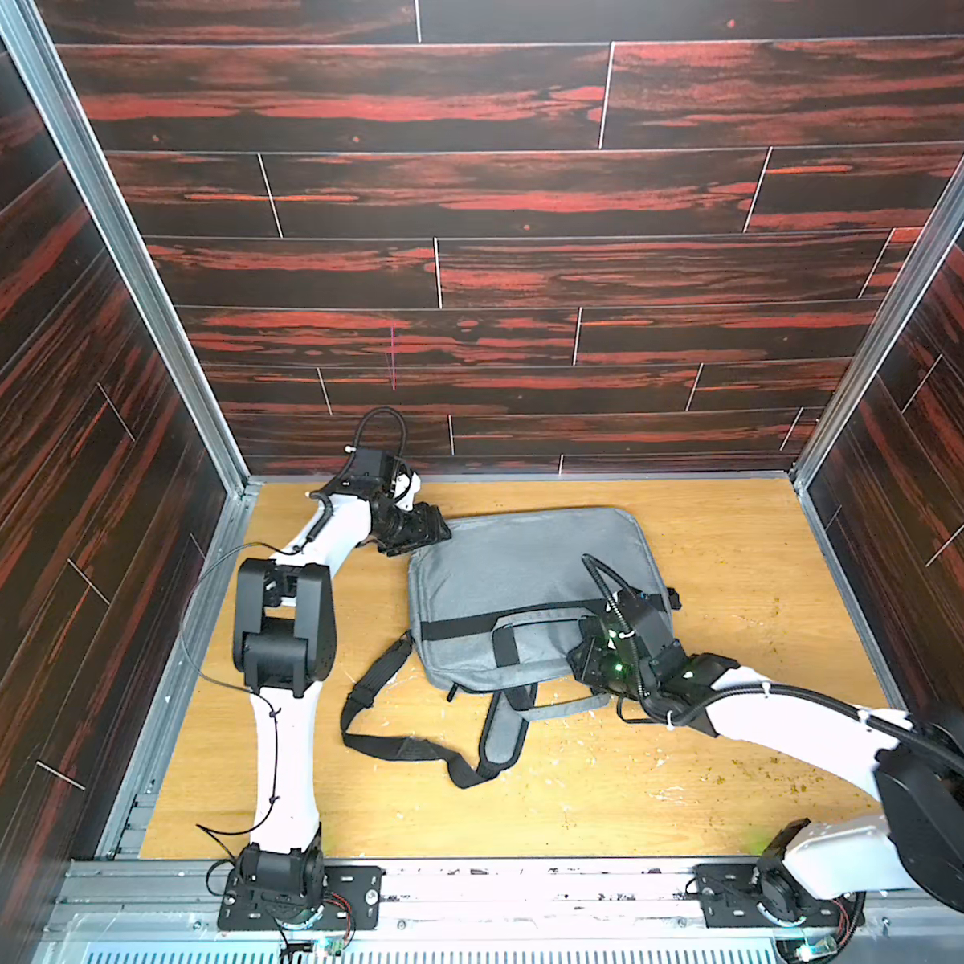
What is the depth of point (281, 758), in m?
0.624
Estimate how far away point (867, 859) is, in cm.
53.5
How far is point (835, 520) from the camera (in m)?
1.156
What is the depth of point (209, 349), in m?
1.018
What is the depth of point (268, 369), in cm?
105.1
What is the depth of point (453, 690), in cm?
90.0
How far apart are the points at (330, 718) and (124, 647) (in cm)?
32.9
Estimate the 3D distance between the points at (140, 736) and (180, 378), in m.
0.600
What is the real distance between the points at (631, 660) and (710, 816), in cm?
30.9
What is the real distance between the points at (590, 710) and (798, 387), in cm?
70.7
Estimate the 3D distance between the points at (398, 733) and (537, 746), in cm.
21.1
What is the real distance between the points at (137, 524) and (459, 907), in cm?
75.2
